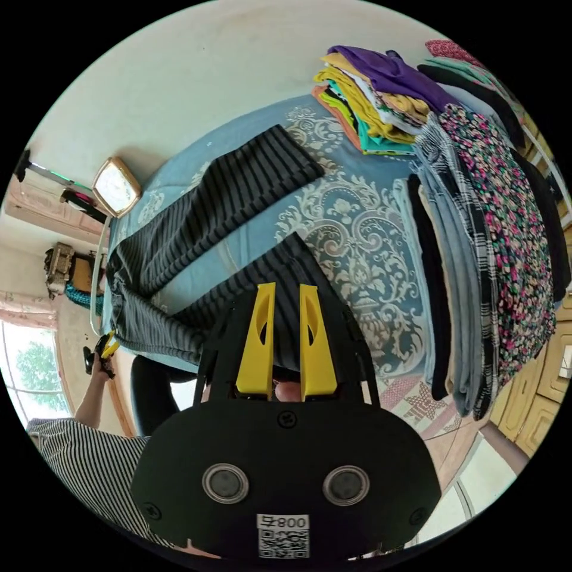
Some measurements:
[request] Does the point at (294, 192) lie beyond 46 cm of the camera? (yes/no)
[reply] no
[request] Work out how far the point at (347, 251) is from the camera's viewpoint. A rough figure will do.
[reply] ~28 cm
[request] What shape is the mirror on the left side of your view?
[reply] It is roughly rectangular with rounded corners.
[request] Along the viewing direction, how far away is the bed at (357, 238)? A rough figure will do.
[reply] ~28 cm
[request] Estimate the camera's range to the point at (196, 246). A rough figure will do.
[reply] ~38 cm
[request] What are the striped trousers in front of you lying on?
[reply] A blue patterned bedspread
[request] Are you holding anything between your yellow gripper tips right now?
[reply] No, there is nothing held between the yellow tips.
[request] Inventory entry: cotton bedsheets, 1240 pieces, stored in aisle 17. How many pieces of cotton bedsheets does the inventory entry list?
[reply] The entry lists 1240 pieces.
